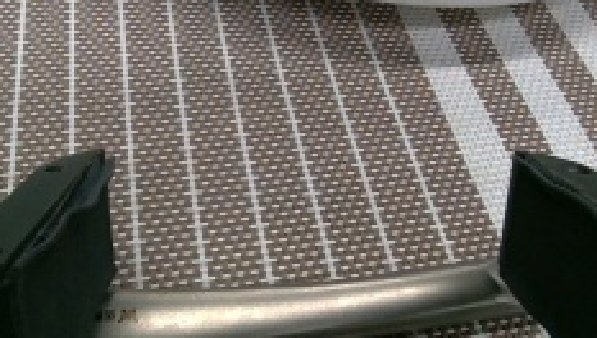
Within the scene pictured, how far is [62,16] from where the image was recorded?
14.2 cm

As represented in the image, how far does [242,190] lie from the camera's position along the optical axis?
0.121 metres

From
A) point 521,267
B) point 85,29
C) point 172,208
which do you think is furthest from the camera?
point 85,29

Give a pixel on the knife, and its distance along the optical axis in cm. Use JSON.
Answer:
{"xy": [293, 313], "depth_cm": 10.3}

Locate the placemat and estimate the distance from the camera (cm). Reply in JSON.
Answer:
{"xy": [229, 126], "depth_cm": 13.0}

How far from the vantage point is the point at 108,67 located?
0.135 metres

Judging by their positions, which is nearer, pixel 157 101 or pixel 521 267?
pixel 521 267

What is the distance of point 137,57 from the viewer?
0.452 ft

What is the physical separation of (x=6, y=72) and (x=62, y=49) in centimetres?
1.5

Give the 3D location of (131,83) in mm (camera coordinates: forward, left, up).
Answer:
(133, 41, 21)

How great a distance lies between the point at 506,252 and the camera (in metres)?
0.096

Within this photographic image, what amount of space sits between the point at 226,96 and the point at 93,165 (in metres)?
0.055

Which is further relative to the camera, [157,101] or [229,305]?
[157,101]

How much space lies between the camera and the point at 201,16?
5.81 inches

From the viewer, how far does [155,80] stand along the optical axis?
134 millimetres

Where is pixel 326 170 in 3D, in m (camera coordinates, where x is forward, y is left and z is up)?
(0.127, -0.006, 0.000)

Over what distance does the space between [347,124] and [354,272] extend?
0.037 metres

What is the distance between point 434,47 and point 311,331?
0.086 meters

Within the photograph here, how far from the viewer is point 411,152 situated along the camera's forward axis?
13.3cm
